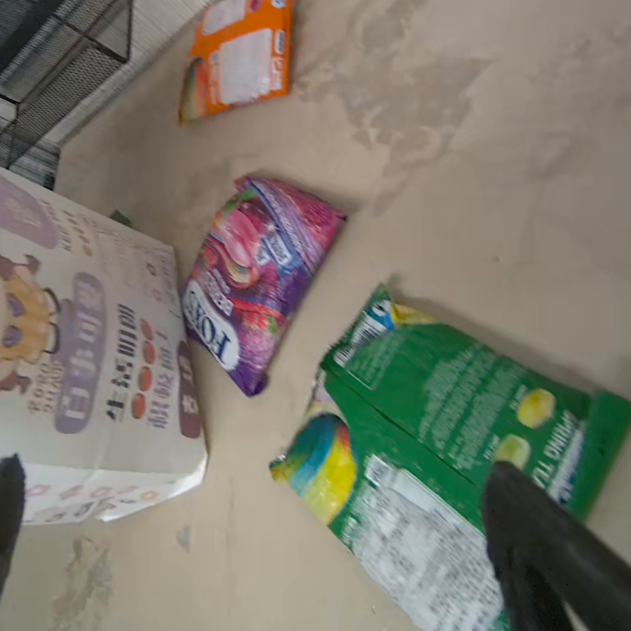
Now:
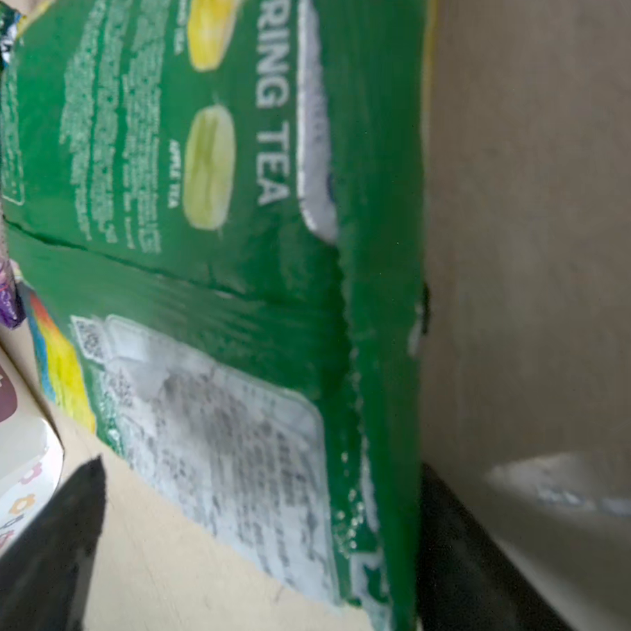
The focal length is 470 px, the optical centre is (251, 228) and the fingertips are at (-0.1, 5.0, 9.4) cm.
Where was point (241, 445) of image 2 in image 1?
[462, 564]
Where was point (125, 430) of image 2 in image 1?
[365, 523]
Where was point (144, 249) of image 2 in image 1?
[459, 462]
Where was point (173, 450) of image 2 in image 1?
[400, 549]
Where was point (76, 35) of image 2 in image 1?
[450, 355]
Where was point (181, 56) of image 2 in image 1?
[512, 411]
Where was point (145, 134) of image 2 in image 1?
[482, 423]
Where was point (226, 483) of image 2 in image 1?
[436, 578]
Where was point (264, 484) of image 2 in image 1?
[469, 587]
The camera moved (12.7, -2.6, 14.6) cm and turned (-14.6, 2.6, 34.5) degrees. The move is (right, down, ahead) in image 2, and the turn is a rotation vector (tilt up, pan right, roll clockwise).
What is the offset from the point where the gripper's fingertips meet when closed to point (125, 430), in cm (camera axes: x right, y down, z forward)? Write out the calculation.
In image 1: (365, 523)
Lens distortion: small
Without the rotation = (365, 523) rotated by (14.6, -2.6, -34.5) degrees = (433, 286)
Parallax in x = 433 - 125 = 308 px
Pixels from centre = 433 - 251 = 182 px
Depth = (focal length * move right - pixels from centre * move ahead) / parallax = (470 * 12.7 - 182 * 14.6) / 308 = (5969 - 2657.2) / 308 = 3311.8 / 308 = 10.8 cm
Right of the camera ≈ -2.9 cm
Down from the camera ≈ 4.3 cm
Offset = (right, down, depth) - fingertips = (-2.9, 4.3, 10.8) - (-0.1, 5.0, 9.4) = (-2.8, -0.7, 1.4) cm
Between the fingers? maybe
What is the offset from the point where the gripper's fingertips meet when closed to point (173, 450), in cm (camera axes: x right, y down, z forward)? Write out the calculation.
In image 1: (400, 549)
Lens distortion: small
Without the rotation = (400, 549) rotated by (14.6, -2.6, -34.5) degrees = (469, 286)
Parallax in x = 469 - 173 = 296 px
Pixels from centre = 469 - 251 = 218 px
Depth = (focal length * move right - pixels from centre * move ahead) / parallax = (470 * 12.7 - 218 * 14.6) / 296 = (5969 - 3182.8) / 296 = 2786.2 / 296 = 9.4 cm
Right of the camera ≈ -1.6 cm
Down from the camera ≈ 4.2 cm
Offset = (right, down, depth) - fingertips = (-1.6, 4.2, 9.4) - (-0.1, 5.0, 9.4) = (-1.5, -0.8, 0.0) cm
Between the fingers? yes
